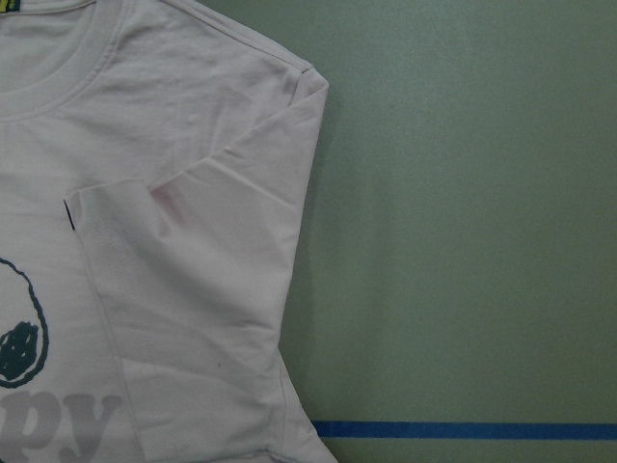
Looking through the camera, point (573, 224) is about 11 in away.
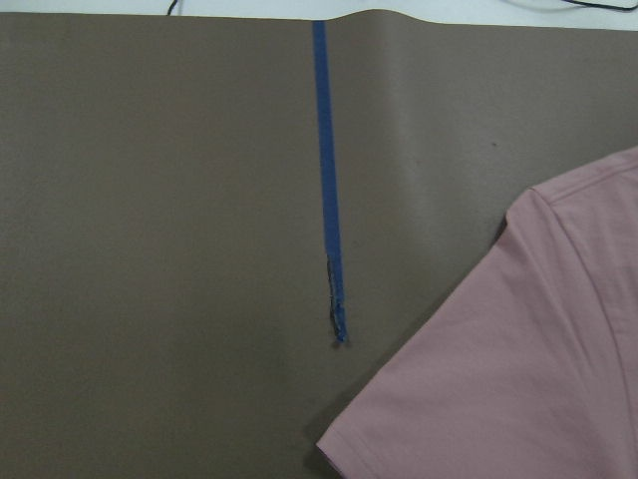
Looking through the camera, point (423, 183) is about 12 in away.
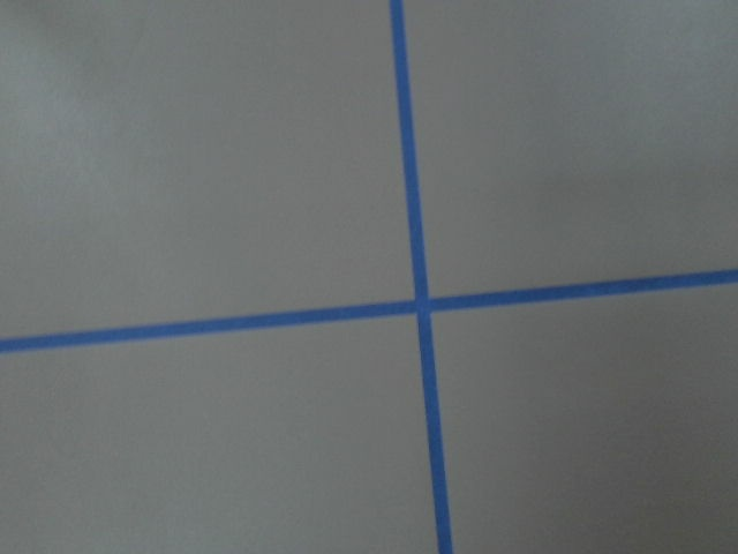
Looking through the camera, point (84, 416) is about 16 in away.
